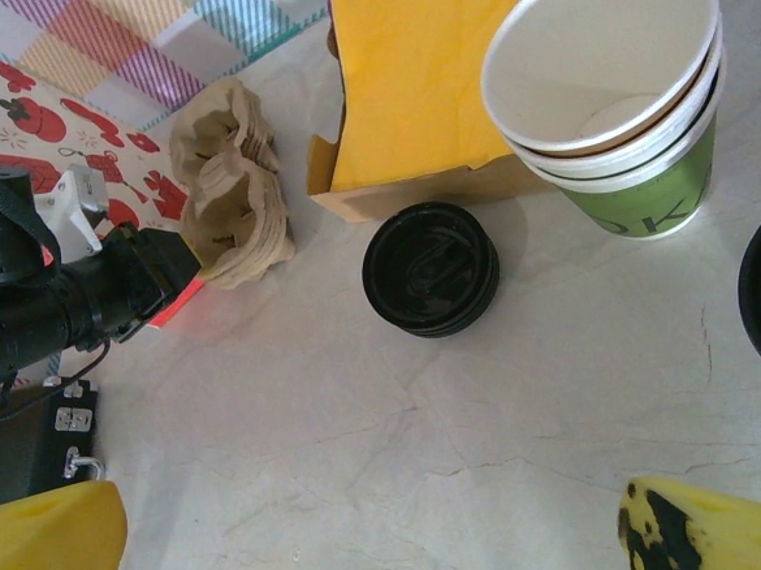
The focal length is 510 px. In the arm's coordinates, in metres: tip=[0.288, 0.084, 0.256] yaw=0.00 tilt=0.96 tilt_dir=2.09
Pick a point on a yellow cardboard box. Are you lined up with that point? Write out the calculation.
Yellow cardboard box: pixel (407, 91)
Going straight down, the gripper lands at: (626, 493)
Gap right in the picture ≈ -0.102 m
Gap up in the picture ≈ 0.300 m
Picture right, in the arm's axes = (cos(yaw), sin(yaw)) = (cos(0.00), sin(0.00)) = (1.000, 0.000)
Picture up, in the arm's axes = (-sin(yaw), cos(yaw)) = (0.000, 1.000)
Move = gap right × picture right + gap up × picture up = -0.102 × (1.000, 0.000) + 0.300 × (0.000, 1.000) = (-0.102, 0.300) m
Goal = tip + move = (0.288, 0.084) + (-0.102, 0.300) = (0.186, 0.384) m
Distance to move = √((-0.102)² + 0.300²) = 0.317 m
Lined up (within 0.02 m)? 0.317 ≥ 0.02, so no
